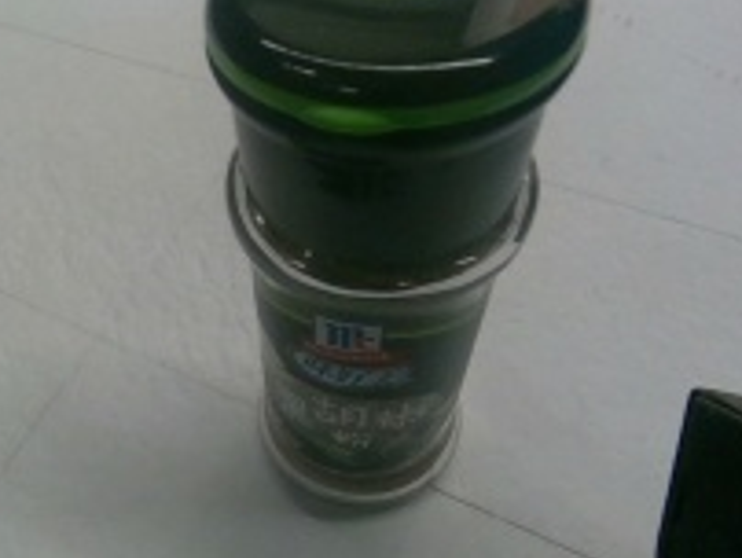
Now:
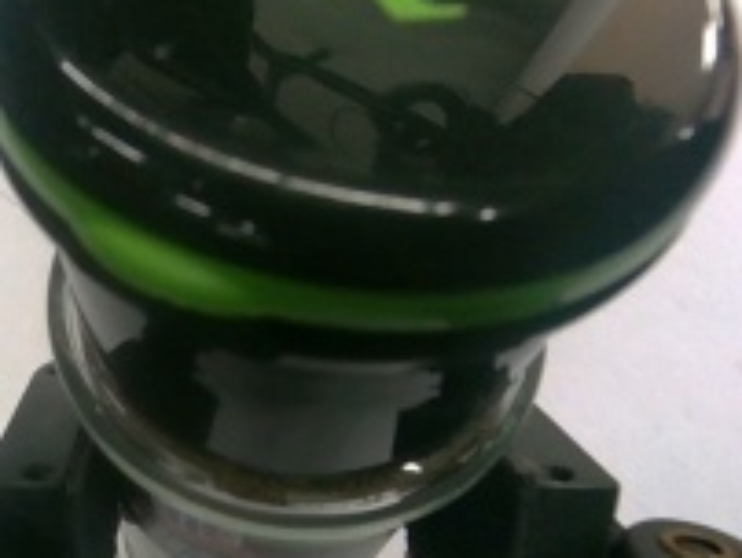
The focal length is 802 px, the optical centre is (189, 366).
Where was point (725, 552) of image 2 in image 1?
on the gripper
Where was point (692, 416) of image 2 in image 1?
out of view
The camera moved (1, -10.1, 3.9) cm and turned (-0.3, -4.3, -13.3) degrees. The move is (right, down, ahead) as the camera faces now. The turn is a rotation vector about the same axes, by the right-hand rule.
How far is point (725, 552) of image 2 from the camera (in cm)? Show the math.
In image 1: it moves with the camera, so can't triangulate
Depth ≈ 6.6 cm
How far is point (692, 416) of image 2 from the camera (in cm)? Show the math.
In image 1: out of view, so can't triangulate
Depth ≈ 19.7 cm
